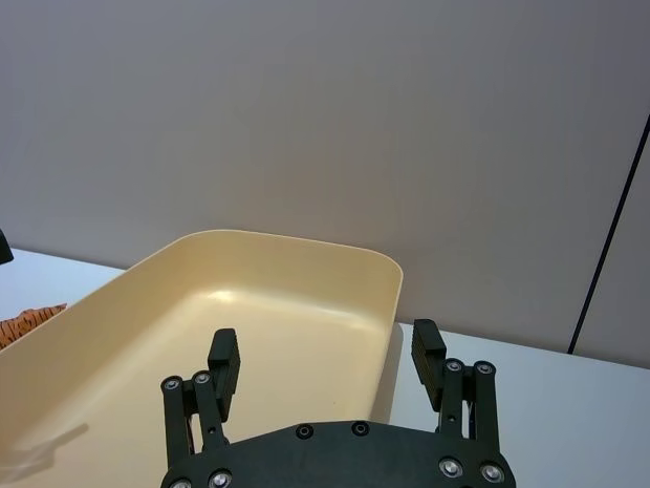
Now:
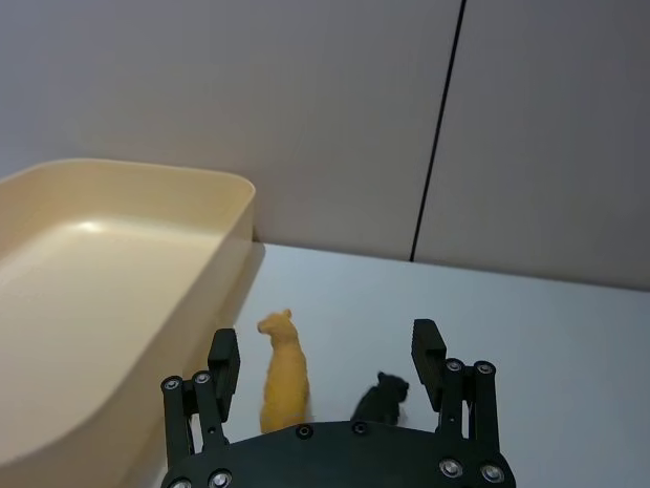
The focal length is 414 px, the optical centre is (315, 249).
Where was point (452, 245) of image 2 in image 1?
[626, 340]
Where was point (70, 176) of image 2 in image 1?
[209, 246]
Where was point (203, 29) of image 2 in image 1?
[360, 109]
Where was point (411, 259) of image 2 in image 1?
[570, 351]
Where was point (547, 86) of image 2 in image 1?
out of view
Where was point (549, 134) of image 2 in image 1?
out of view
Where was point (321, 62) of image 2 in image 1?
[486, 141]
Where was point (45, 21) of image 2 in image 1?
[206, 104]
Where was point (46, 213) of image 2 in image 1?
[185, 282]
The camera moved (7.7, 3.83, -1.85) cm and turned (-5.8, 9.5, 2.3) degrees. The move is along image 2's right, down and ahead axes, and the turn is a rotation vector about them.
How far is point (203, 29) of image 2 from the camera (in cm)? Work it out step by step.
In image 1: (360, 109)
Lens distortion: small
With the camera's turn undone = (360, 109) rotated by (5.8, -9.5, -2.3) degrees = (285, 61)
Disparity in x = 285 - 203 = 82 px
Pixels from centre = 285 - 315 = -30 px
Depth = (focal length × move right - pixels from centre × move ahead) / disparity = (414 × 7.7 - (-30) × (-1.85)) / 82 = (3187.8 - 55.5) / 82 = 3132.3 / 82 = 38.2 cm
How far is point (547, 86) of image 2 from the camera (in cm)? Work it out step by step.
In image 1: out of view, so can't triangulate
Estimated depth ≈ 35.4 cm
